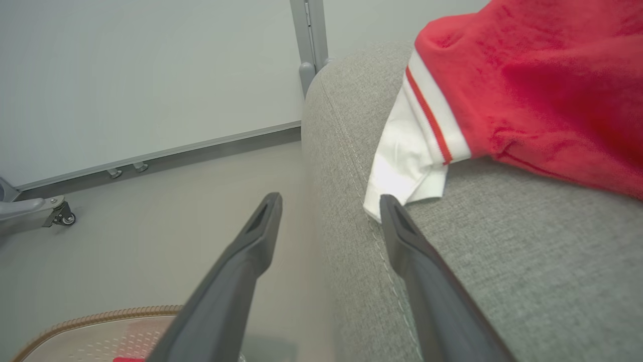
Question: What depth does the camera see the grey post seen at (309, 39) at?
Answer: Approx. 61.6 centimetres.

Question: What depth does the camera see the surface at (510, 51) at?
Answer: Approx. 12.6 centimetres.

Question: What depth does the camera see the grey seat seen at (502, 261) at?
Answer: Approx. 9.8 centimetres.

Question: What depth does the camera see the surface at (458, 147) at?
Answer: Approx. 11.8 centimetres.

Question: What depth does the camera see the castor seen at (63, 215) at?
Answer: Approx. 63.9 centimetres.

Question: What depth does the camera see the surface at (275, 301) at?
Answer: Approx. 44.1 centimetres.

